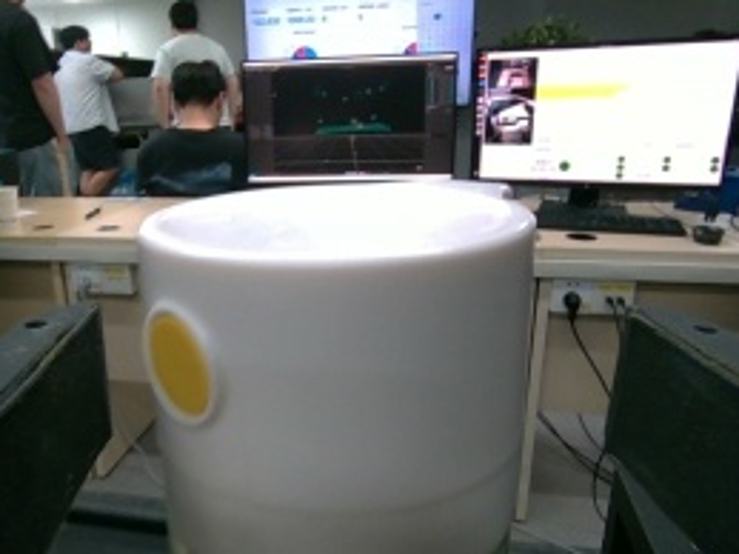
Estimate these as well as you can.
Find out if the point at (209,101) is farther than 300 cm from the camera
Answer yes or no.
no
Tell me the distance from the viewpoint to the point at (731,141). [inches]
63.4 in
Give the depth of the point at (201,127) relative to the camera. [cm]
203.4 cm
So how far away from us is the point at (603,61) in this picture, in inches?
64.8 in
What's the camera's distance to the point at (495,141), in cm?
176.9 cm
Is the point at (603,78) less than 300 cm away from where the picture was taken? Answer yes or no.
yes
